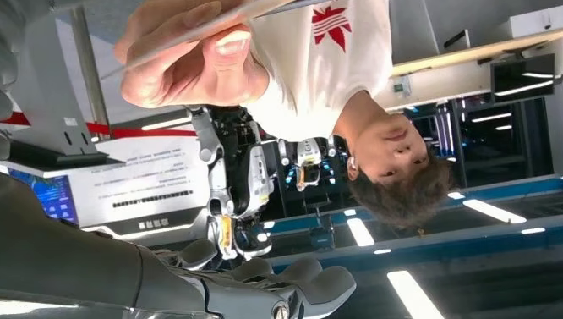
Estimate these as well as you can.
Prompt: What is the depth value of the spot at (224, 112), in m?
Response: About 2.050 m from the camera.

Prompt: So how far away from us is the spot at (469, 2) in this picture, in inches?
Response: 103.7 in.

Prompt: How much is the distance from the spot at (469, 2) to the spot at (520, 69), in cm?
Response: I get 58.3 cm.

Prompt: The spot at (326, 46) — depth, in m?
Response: About 0.856 m.

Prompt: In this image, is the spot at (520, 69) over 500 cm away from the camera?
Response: nope

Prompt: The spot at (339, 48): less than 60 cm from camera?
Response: nope

